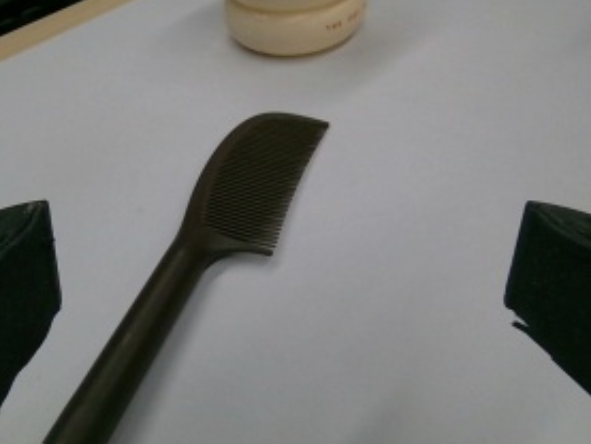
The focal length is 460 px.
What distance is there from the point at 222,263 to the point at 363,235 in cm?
6.4

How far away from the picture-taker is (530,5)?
1.163 feet

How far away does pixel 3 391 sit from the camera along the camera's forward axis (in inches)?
2.76

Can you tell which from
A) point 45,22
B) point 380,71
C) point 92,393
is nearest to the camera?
point 92,393

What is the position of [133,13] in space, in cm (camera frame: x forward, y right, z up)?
(38.4, -14.0, 18.1)

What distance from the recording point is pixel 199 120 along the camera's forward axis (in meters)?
0.274

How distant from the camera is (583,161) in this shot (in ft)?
0.794

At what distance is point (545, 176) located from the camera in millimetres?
235

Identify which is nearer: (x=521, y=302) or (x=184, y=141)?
(x=521, y=302)

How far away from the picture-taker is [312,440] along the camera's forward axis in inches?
6.07

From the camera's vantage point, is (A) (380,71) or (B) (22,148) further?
(A) (380,71)

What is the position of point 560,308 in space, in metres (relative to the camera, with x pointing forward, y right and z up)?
(0.083, 0.044, -0.015)

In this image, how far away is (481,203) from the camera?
0.734 ft

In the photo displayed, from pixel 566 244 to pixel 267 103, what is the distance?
22.6cm

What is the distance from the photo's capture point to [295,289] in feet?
0.636

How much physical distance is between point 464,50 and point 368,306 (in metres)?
0.213

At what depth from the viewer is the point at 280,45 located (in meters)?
0.309

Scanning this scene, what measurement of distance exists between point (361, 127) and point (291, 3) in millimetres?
95

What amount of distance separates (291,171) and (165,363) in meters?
0.115

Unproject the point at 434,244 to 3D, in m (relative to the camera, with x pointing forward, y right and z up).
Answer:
(0.208, 0.060, -0.010)

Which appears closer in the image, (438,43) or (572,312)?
(572,312)

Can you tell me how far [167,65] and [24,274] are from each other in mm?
277

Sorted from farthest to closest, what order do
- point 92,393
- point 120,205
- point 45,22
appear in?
point 45,22, point 120,205, point 92,393
